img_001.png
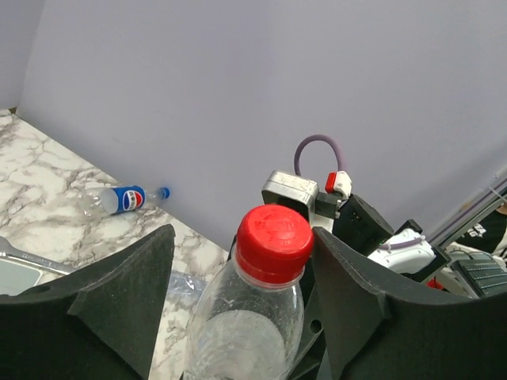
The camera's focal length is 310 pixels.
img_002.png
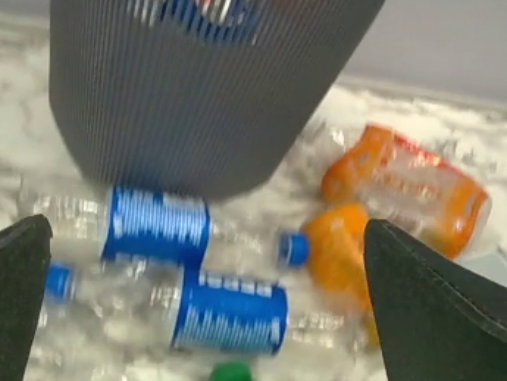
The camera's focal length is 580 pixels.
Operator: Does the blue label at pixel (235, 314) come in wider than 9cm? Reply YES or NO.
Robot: NO
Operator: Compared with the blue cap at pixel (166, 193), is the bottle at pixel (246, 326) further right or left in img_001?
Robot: right
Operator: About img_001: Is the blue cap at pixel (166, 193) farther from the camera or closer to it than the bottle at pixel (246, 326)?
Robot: farther
